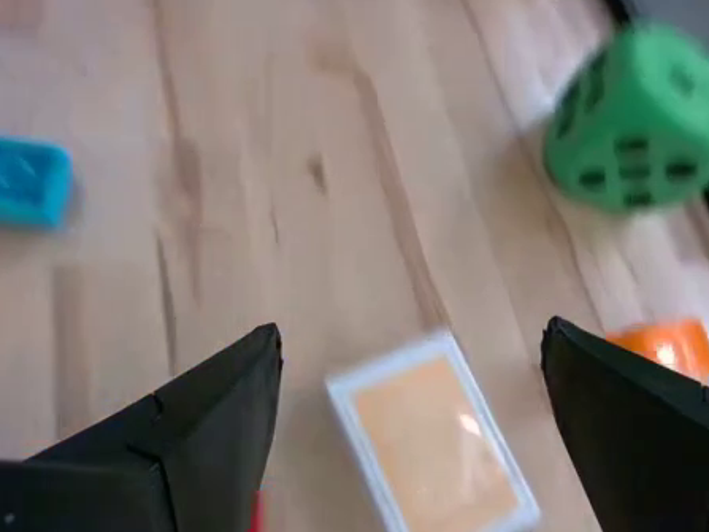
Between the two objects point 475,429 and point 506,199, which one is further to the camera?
point 506,199

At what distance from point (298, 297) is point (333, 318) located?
0.02 meters

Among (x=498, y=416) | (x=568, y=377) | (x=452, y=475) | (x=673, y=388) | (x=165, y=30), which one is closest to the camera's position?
(x=673, y=388)

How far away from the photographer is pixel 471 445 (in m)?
0.23

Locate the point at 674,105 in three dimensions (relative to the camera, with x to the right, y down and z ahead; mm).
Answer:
(170, -85, 265)

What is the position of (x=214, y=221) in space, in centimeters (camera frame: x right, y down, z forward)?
(-6.9, -2.2, 25.9)

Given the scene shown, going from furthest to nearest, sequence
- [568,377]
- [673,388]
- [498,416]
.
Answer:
[498,416]
[568,377]
[673,388]

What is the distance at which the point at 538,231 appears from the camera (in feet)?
1.02

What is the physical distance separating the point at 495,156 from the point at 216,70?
17.5 cm

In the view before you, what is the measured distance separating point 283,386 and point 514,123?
229mm

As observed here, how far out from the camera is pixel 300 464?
0.745 feet

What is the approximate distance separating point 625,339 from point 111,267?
25.5 cm

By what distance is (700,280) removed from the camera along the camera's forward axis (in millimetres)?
330

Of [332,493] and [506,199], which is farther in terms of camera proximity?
[506,199]

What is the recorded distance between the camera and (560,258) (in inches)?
12.09

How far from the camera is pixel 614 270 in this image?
31.4cm

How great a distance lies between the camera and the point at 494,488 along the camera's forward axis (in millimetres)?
224

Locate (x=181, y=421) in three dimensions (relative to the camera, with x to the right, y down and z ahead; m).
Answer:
(-0.022, 0.020, 0.067)

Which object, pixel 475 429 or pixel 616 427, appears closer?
pixel 616 427

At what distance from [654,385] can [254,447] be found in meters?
0.06

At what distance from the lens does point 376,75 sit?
324mm

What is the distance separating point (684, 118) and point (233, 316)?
25.2 centimetres

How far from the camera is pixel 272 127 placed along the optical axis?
0.29m
